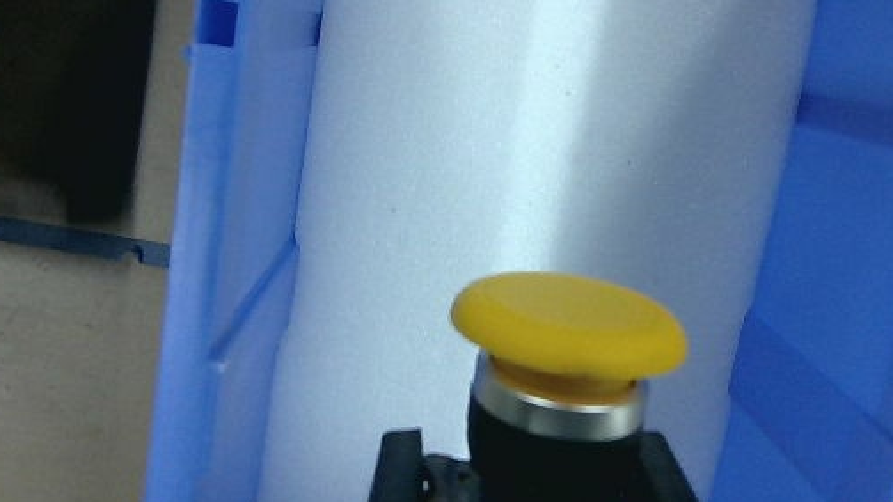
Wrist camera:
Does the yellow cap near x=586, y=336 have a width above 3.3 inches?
no
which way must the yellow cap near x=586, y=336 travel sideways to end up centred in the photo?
left
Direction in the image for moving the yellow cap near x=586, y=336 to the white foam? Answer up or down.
up
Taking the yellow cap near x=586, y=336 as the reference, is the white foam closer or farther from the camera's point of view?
farther
